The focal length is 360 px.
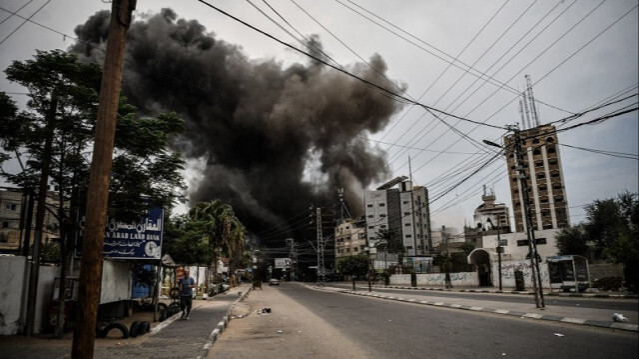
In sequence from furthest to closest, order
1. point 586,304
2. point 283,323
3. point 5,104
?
point 586,304, point 283,323, point 5,104

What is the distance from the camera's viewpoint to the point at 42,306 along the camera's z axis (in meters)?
10.4

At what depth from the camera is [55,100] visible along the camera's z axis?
1002 centimetres

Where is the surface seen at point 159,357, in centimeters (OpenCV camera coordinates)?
(-330, 366, 749)

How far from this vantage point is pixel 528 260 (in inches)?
1412

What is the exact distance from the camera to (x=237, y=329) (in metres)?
12.2

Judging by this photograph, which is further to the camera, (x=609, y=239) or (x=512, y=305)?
(x=609, y=239)

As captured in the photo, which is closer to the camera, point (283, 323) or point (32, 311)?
point (32, 311)

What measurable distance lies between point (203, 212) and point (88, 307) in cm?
3570

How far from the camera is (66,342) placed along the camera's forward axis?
9.20 meters

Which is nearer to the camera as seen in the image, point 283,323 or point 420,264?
point 283,323

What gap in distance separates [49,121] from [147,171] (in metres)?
2.89

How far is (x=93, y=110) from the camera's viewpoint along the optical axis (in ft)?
33.2

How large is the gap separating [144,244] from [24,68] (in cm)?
669

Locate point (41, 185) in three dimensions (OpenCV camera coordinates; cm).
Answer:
(-779, 17, 1019)

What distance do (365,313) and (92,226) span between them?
1323 cm

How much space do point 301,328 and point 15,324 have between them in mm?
7944

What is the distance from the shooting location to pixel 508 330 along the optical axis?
991cm

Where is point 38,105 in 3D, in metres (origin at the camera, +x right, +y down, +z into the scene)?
(-7.77, -2.04, 10.05)

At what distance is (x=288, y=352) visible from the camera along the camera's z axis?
26.8 feet

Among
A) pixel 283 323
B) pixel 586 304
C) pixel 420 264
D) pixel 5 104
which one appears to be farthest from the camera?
pixel 420 264

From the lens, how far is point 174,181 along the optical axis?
501 inches

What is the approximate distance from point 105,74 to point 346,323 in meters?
10.8
